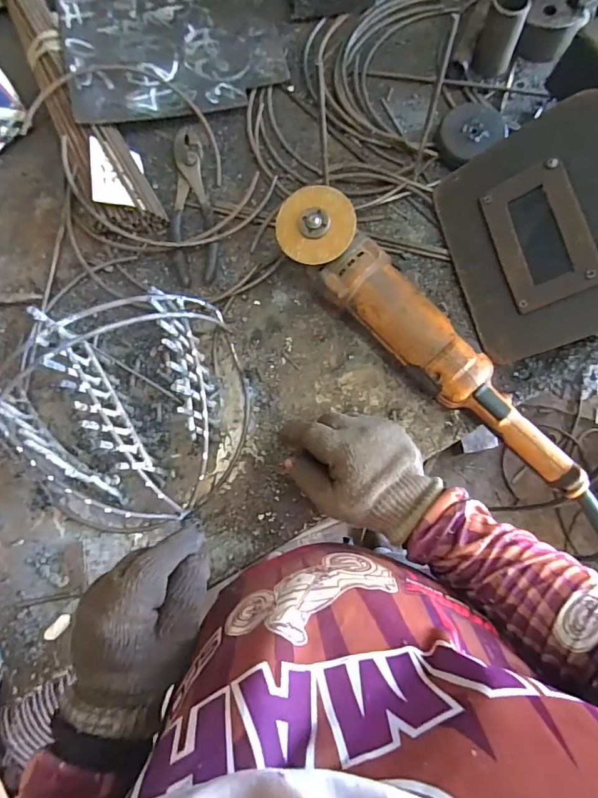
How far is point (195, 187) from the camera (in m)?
0.528
